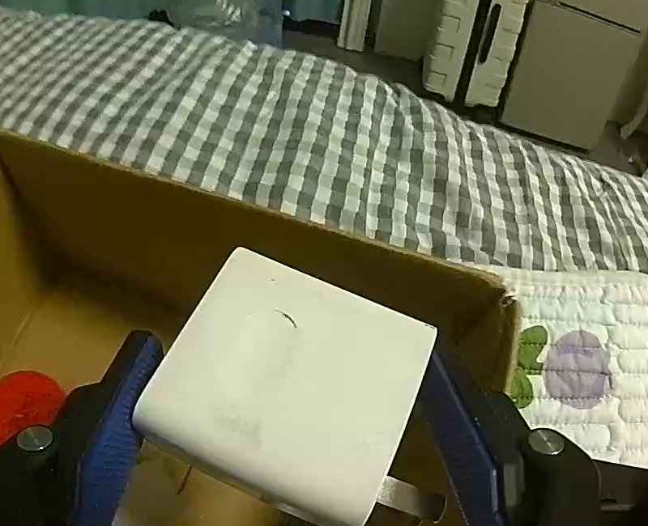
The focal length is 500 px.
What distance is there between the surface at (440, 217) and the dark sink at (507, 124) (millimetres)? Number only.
can't see any dark sink
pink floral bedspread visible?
no
What's the distance from my viewpoint to the surface at (225, 357) (millimetres)? Number only.
100
From this vantage point, how far off is the grey-and-white checked bedspread at (292, 121) (millimetres)? Number only.
335
Determine whether the surface at (296, 473) is located at a distance greater than 130 mm from the camera.
no
